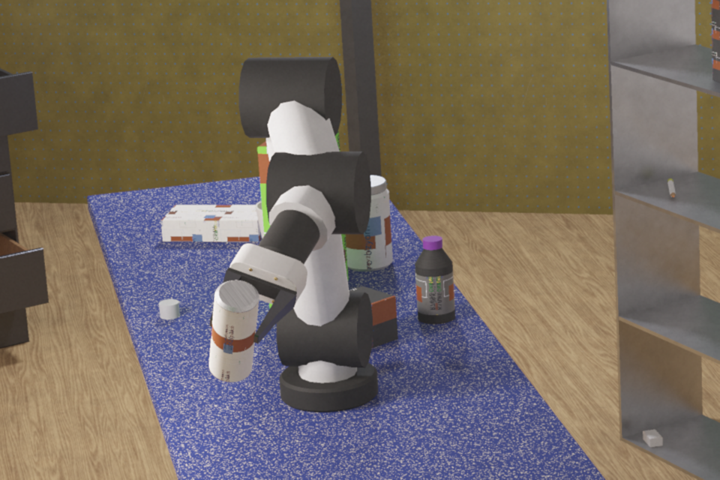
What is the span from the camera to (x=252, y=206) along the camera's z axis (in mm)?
4263

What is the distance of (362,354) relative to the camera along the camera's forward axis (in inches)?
134.56

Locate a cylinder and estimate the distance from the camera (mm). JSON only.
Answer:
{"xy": [169, 309], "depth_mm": 3828}

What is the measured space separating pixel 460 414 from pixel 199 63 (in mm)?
3254

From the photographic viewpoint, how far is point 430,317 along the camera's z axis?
373.4cm

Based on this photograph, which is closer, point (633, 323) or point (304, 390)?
point (304, 390)

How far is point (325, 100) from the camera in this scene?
10.450 feet

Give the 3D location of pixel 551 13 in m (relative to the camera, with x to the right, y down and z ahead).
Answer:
(0.487, -0.575, 6.205)

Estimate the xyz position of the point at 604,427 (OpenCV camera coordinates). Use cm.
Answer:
(49.4, 37.9, 494.4)

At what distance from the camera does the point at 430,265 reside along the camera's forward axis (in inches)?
146.12

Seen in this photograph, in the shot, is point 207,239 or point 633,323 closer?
point 207,239

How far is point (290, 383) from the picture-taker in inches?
135.04

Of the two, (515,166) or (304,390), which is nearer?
(304,390)

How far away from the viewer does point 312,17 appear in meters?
6.377

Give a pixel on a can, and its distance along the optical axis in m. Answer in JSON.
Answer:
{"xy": [233, 331], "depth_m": 2.931}

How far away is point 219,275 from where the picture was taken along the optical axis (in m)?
4.029

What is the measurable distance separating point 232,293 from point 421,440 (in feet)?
1.585

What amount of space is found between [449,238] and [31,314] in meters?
1.095

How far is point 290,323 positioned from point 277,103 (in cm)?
36.1
